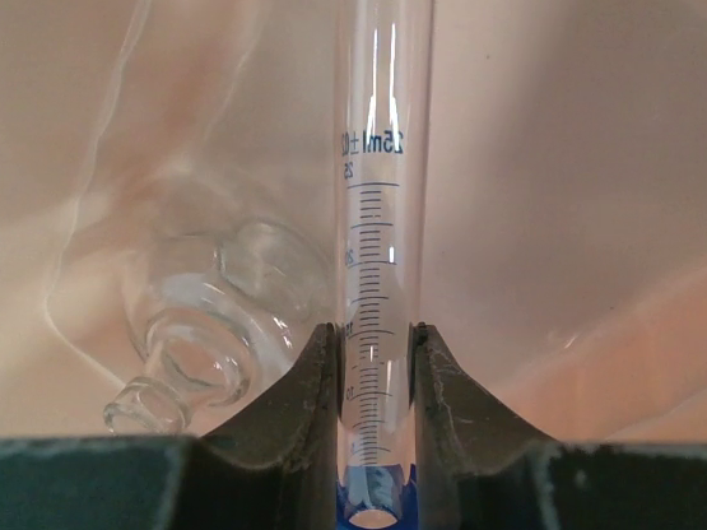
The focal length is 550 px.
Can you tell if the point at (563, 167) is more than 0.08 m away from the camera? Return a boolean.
True
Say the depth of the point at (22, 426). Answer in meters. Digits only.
0.223
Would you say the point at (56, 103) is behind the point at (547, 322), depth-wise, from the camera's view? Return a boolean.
True
